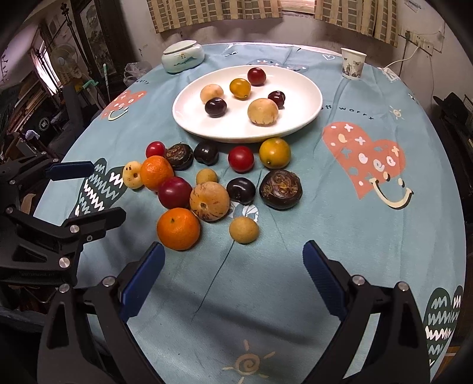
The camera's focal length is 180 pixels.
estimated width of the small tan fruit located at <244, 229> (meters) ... 0.029
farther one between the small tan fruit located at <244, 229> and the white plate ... white plate
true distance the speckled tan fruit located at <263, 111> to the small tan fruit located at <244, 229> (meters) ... 0.165
